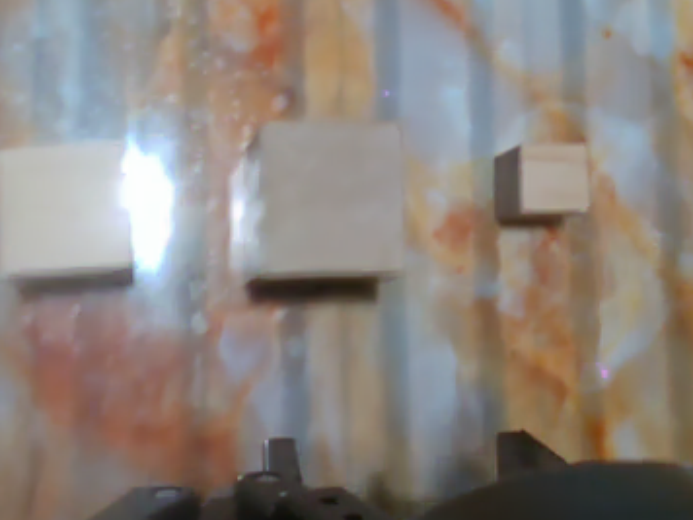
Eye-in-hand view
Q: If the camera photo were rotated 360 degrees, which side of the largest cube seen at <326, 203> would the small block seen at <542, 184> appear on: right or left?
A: right
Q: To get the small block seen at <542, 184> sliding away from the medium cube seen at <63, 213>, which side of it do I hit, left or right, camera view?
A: left
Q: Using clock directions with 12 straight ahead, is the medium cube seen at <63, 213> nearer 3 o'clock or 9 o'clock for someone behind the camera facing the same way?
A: 9 o'clock
